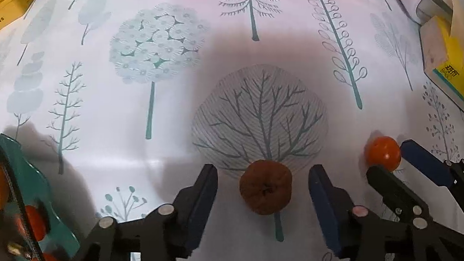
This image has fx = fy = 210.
(1) How much distance separates the camera from the brown wrinkly fruit at pixel x=266, y=182?
Solution: It's roughly 11.1 centimeters from the lens.
(2) Quick check: width of the brown wrinkly fruit at pixel x=266, y=182?
Solution: It measures about 2.9 centimeters.
